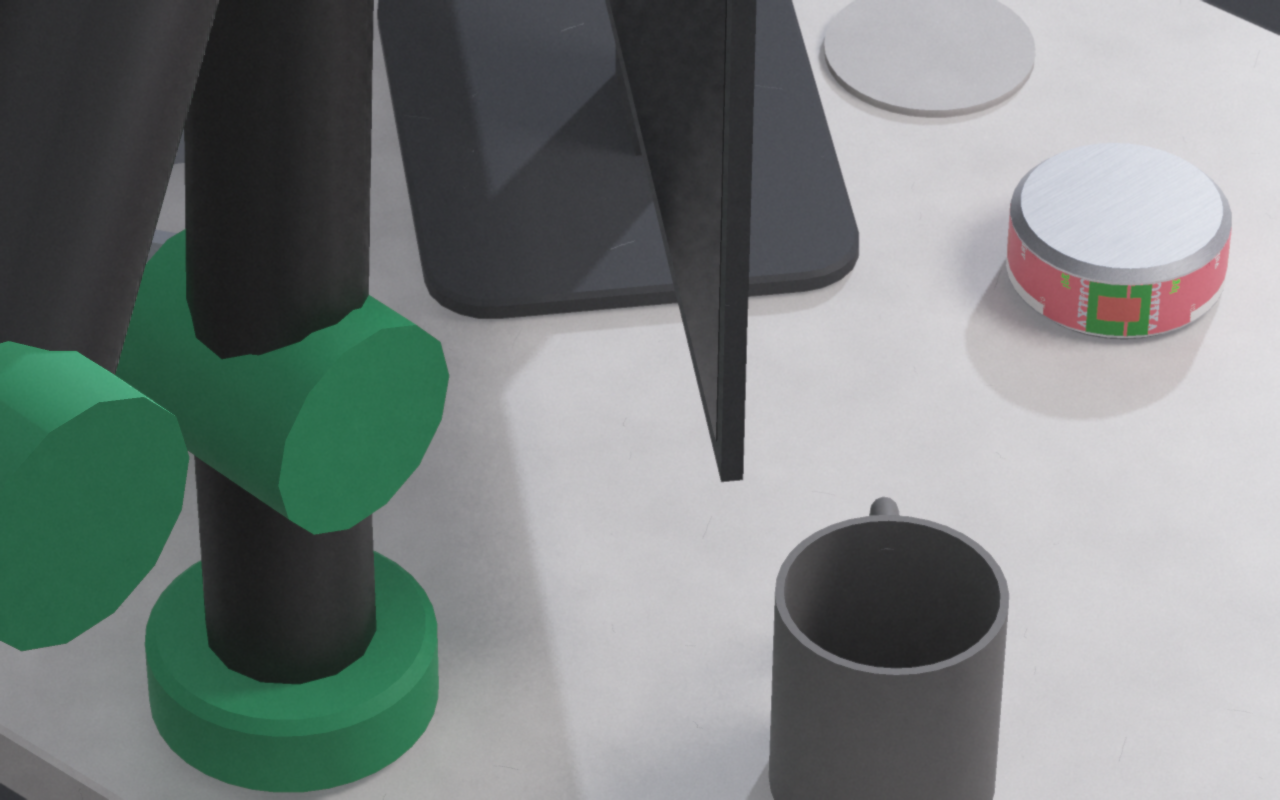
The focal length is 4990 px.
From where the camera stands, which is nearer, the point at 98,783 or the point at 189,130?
the point at 189,130

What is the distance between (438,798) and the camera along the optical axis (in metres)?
1.715

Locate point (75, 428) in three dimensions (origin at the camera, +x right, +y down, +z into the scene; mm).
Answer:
(-149, 8, 1317)

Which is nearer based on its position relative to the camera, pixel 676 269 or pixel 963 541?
pixel 963 541

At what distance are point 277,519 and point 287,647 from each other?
58 mm

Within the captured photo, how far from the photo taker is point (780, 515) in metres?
1.826

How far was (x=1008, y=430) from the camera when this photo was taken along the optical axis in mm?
1863

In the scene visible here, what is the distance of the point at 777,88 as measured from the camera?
2.005 metres

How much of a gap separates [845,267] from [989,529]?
0.151 meters

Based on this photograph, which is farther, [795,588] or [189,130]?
[795,588]

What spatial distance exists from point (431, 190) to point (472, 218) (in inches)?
0.94

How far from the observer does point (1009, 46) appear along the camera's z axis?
2037mm

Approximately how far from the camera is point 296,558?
1.669 metres

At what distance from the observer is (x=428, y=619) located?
173.3cm

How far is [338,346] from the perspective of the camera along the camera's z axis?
5.267 ft

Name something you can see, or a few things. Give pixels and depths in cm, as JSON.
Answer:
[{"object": "coaster", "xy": [930, 55], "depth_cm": 203.2}]

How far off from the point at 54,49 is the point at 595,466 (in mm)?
523

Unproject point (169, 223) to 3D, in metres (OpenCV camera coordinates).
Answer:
(-0.184, -0.069, 1.953)
